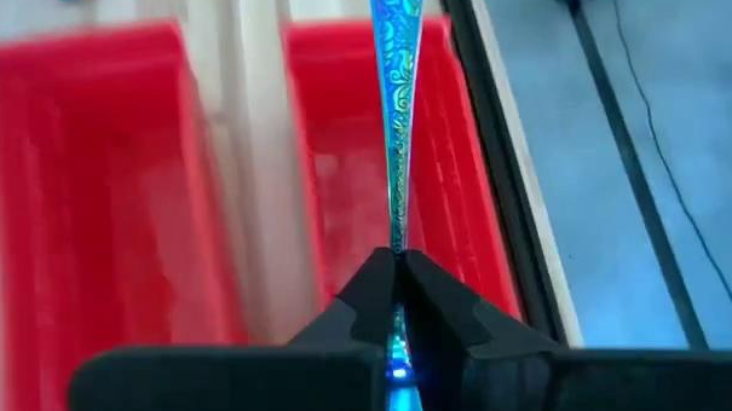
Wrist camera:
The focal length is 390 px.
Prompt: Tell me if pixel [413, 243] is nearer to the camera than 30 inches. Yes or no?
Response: Yes

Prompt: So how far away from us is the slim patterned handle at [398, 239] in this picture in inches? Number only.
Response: 4.0

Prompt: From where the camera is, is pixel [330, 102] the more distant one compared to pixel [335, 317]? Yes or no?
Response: Yes

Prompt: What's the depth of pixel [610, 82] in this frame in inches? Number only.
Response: 59.8

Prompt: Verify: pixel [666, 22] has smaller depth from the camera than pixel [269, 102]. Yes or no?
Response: No

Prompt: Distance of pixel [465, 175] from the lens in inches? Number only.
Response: 9.0

